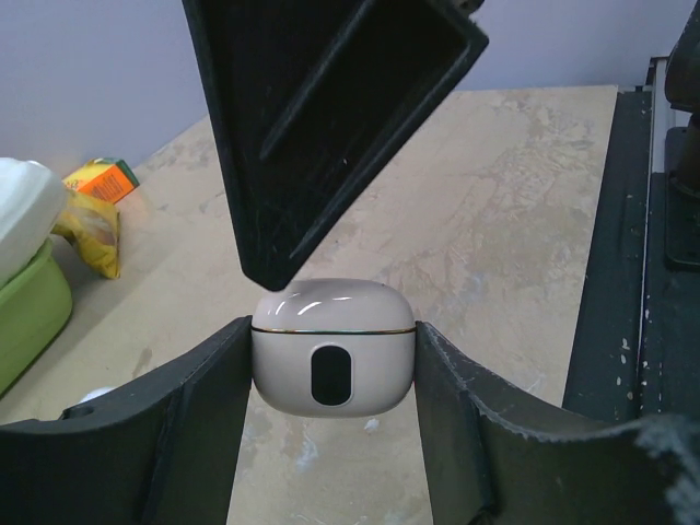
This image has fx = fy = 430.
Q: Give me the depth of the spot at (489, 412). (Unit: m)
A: 0.076 meters
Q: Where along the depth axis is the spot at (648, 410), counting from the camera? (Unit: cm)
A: 24.3 centimeters
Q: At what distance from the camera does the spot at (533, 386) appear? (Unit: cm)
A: 27.3 centimeters
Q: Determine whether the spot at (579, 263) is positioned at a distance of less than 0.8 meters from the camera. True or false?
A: true
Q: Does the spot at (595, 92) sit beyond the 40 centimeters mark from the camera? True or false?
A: true
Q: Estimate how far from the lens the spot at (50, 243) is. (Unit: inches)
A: 16.1 inches
